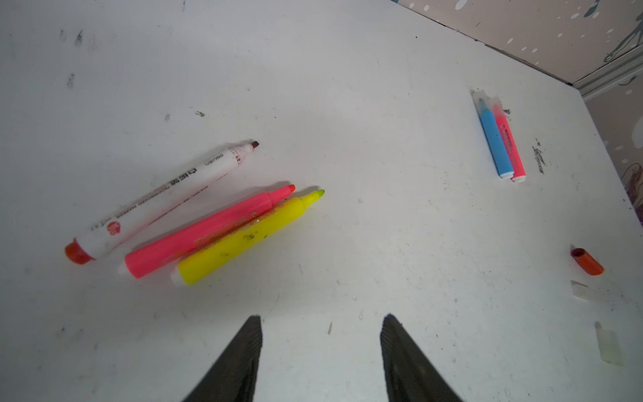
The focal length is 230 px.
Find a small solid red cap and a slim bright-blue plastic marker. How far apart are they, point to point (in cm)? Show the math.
Small solid red cap: pixel (77, 254), depth ~ 12.4 cm
Slim bright-blue plastic marker: pixel (499, 151), depth ~ 31.8 cm
Gap across the image ~ 39.5 cm
Depth gap = 31.8 - 12.4 = 19.4 cm
Distance = sqrt(gap across the image**2 + depth gap**2) = sqrt(39.5**2 + 19.4**2) = 44.0 cm
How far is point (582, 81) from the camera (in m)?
0.563
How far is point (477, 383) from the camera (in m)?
0.206
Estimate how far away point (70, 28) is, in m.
0.171
